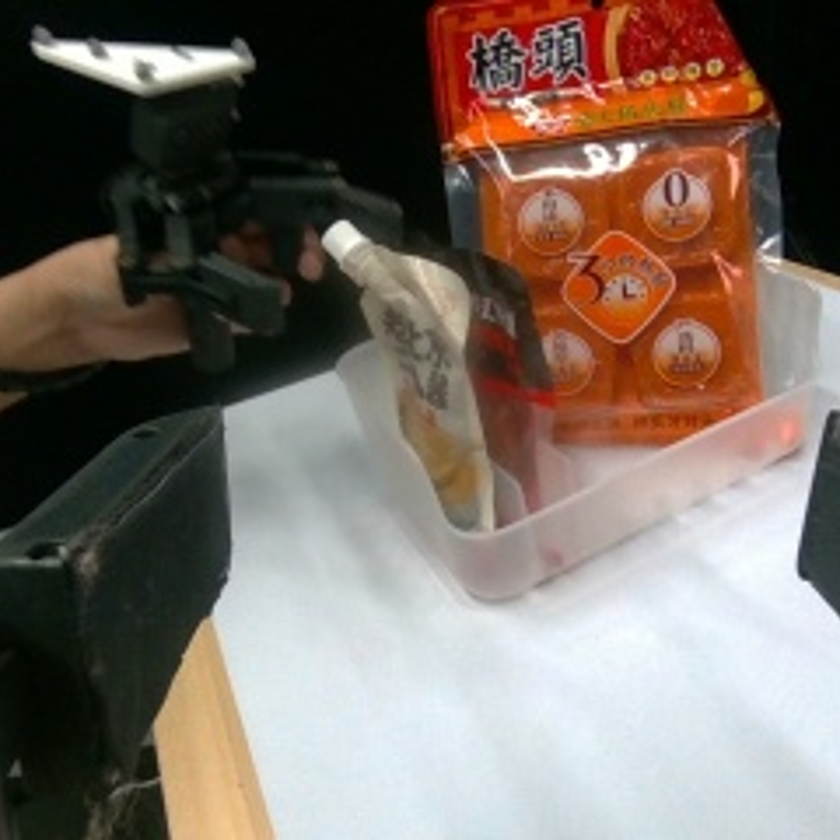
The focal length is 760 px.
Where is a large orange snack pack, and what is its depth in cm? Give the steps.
Location: (603, 106)
Endpoints: (453, 222), (778, 222)
Size in the image = 778 - 453 = 325 px
Real size: about 17.9 cm
Depth = focal length * real size / size in the image = 760 * 17.9 / 325 = 41.9 cm
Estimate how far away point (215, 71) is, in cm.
35.2
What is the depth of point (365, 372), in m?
0.43
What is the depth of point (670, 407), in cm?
42.8
